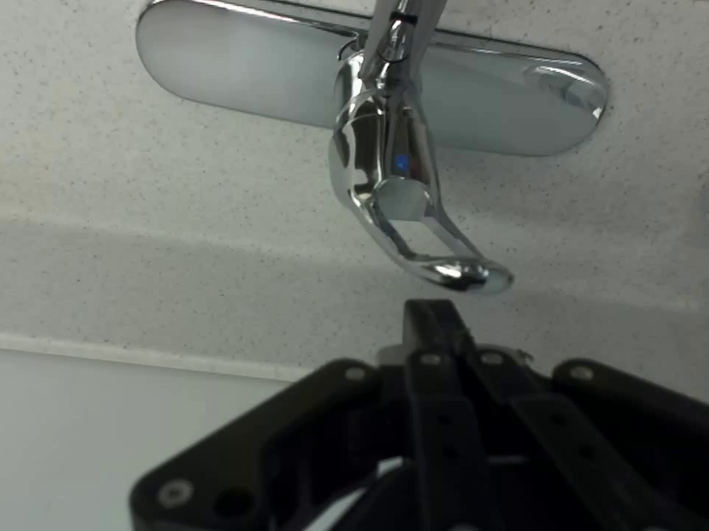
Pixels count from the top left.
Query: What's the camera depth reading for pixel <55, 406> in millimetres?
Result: 286mm, roughly.
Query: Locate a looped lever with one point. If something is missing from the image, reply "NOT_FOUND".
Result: <453, 271>
